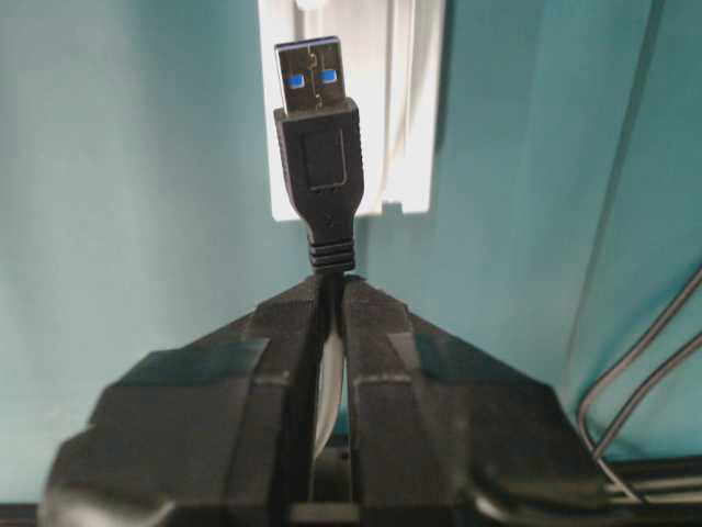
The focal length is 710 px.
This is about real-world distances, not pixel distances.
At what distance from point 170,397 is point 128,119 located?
21.5 cm

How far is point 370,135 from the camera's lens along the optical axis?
26.2 cm

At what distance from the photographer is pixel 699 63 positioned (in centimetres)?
27.9

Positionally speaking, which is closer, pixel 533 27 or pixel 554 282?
pixel 533 27

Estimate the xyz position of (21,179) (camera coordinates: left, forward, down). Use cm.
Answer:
(12.7, 27.7, -3.7)

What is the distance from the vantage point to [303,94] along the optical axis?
0.490 feet

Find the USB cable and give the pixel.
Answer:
[316, 177]

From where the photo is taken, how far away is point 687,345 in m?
0.367

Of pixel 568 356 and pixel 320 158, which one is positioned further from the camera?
pixel 568 356

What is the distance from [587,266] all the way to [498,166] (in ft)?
0.239

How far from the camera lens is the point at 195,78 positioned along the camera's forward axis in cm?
26.2

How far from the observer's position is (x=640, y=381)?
0.382m

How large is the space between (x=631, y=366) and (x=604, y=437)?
5.3 cm

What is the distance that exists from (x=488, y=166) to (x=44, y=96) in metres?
0.174

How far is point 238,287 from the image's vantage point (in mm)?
318

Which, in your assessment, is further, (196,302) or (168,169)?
(196,302)

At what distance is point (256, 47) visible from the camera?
0.257m

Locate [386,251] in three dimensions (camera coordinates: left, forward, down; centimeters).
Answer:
(-1.8, 31.5, -1.0)
